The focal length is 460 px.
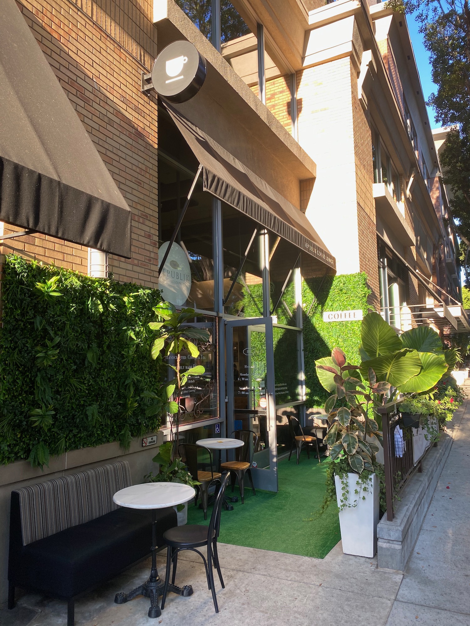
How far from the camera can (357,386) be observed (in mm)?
5254

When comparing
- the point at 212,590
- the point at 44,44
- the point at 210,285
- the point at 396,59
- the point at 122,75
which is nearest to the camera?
the point at 212,590

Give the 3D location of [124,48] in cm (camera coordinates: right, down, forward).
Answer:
(-136, -326, 572)

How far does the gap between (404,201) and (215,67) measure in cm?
1335

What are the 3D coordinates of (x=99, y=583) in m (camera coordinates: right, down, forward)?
(-1.05, 2.10, 3.59)

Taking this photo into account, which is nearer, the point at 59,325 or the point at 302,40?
the point at 59,325

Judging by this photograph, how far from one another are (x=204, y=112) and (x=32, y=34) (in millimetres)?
3812

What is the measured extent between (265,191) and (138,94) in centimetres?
343

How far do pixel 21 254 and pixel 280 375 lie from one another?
22.5 feet

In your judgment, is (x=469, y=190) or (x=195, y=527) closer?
(x=195, y=527)

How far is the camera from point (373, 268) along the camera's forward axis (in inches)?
481

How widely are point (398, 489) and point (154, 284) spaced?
150 inches

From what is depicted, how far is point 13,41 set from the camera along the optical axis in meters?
3.69

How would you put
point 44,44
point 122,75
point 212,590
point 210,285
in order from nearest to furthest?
point 212,590
point 44,44
point 122,75
point 210,285

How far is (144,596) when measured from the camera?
3.83 metres

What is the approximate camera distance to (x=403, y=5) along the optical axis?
1310 centimetres

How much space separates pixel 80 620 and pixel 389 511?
9.56 feet

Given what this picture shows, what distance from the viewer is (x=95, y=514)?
432cm

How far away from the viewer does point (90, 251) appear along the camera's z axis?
4.88m

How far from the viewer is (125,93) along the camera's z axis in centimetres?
567

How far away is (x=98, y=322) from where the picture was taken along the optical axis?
15.5 feet

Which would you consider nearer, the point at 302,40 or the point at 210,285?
the point at 210,285

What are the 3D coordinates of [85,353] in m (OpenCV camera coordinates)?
(-1.46, 0.40, 4.54)
